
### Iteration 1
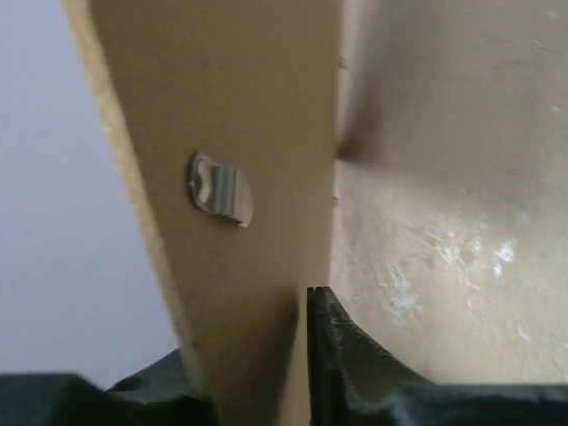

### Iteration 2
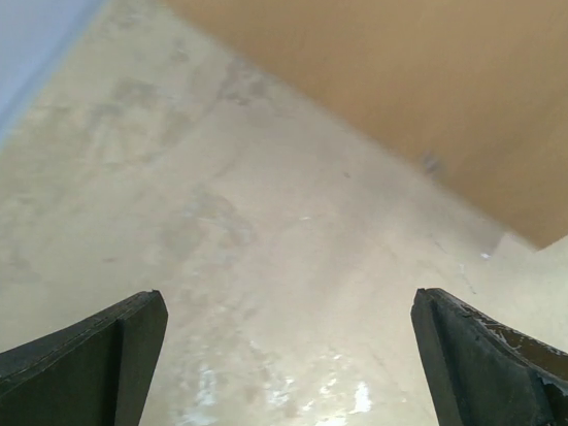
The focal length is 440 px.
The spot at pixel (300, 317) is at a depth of 38.1 centimetres.
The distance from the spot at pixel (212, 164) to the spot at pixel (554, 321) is 32.3 centimetres.
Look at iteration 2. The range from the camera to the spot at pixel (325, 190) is 39.7 centimetres.
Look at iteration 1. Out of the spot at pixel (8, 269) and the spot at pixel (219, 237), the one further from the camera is the spot at pixel (8, 269).
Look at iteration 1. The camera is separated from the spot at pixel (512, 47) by 34.9 centimetres.
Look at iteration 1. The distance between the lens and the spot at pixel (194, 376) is 7.6 centimetres.
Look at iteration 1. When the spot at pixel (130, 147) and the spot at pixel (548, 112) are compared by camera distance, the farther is the spot at pixel (548, 112).
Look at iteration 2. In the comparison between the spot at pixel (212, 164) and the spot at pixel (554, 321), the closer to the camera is the spot at pixel (554, 321).
